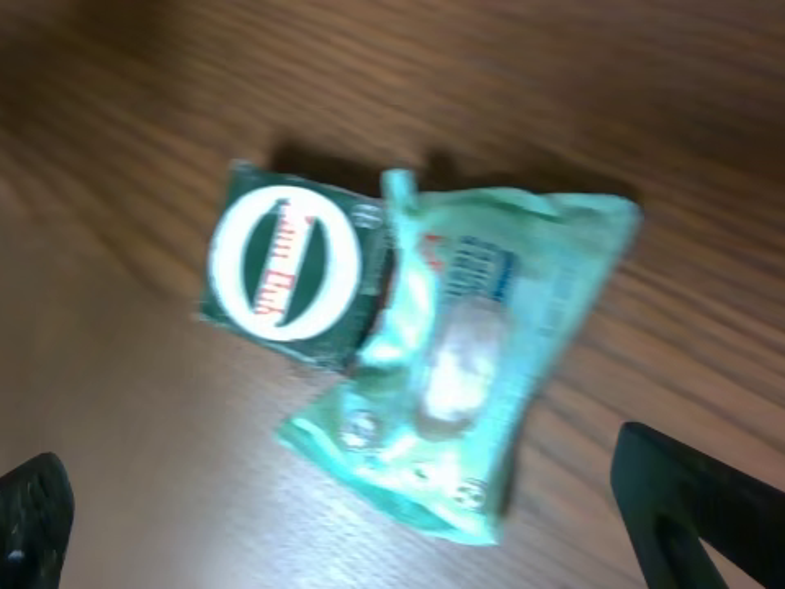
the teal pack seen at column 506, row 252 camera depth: 0.16 m
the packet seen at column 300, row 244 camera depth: 0.19 m
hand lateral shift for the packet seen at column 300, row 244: left by 0.01 m
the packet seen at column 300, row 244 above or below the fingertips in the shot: above
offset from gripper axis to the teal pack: right by 0.05 m, then up by 0.02 m
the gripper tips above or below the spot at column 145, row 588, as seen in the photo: above
